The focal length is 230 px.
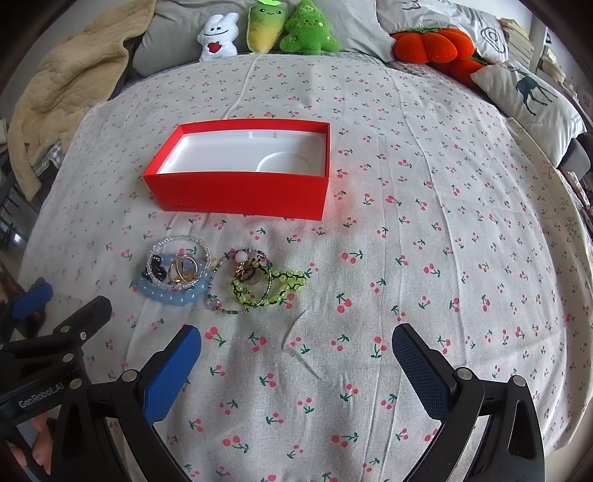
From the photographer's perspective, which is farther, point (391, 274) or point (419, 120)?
point (419, 120)

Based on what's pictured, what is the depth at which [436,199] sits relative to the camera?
0.744 ft

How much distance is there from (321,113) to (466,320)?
0.324m

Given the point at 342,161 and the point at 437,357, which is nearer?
the point at 437,357

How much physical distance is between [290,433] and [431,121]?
1.616ft

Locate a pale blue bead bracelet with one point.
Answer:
[174, 296]

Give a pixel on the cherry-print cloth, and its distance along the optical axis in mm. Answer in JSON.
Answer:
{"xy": [407, 259], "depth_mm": 192}

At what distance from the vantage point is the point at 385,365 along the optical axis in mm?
148

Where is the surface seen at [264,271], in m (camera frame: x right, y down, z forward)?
(-0.027, 0.009, 0.190)

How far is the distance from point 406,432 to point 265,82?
0.525 m

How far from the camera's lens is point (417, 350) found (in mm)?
79

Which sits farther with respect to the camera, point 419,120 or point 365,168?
point 419,120

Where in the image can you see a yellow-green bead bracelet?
[284,278]

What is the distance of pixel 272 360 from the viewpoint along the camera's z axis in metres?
0.153

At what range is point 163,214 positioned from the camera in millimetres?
219

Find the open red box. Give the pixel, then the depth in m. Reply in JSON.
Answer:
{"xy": [244, 196], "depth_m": 0.194}

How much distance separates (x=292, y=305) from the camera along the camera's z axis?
0.584 ft

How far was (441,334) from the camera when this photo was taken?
0.160 m

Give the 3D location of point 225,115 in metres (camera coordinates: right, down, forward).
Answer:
(-0.112, -0.226, 0.292)

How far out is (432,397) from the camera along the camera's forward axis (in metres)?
0.063

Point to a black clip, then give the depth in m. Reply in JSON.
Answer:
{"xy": [158, 268], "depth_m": 0.180}

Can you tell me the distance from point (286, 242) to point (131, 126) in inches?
17.04
